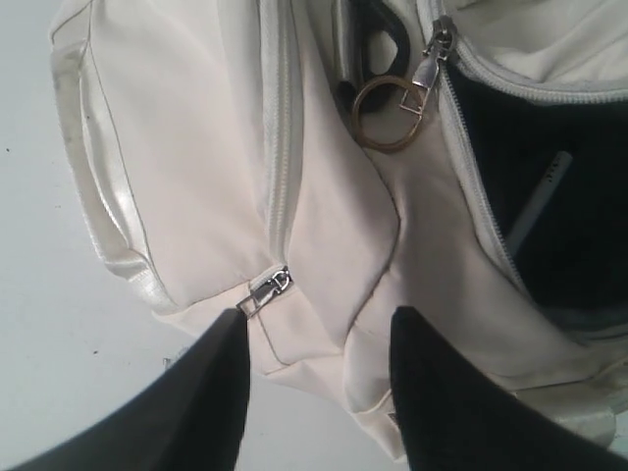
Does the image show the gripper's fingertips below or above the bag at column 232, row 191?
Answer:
Below.
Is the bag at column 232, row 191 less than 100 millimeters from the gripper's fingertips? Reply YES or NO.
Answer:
NO.
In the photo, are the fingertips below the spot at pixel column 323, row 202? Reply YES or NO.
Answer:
YES.
